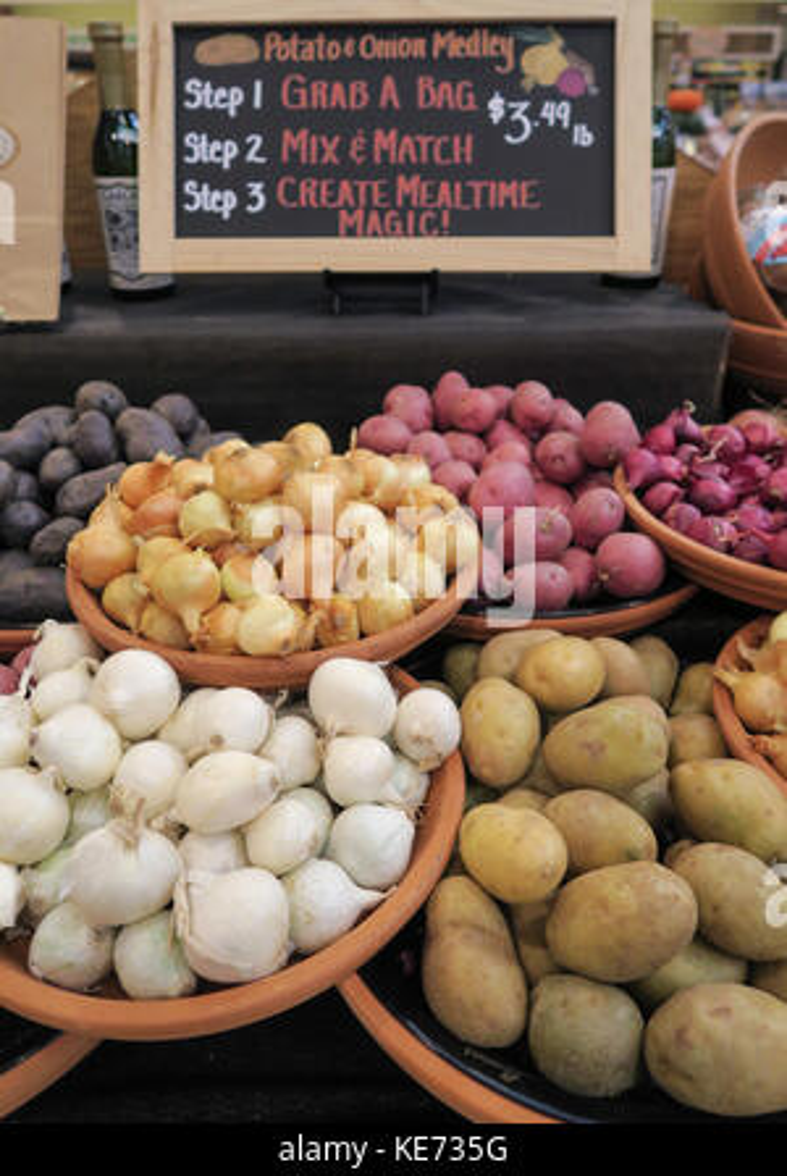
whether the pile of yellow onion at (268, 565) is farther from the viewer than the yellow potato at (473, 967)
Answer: Yes
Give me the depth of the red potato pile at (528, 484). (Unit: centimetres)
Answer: ~97.4 cm
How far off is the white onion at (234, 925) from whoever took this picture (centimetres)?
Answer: ~59.7 cm
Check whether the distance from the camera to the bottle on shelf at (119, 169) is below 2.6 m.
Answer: Yes
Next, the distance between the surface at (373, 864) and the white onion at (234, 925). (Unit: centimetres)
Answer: ~9.7 cm
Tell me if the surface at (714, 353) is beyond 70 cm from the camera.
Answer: Yes
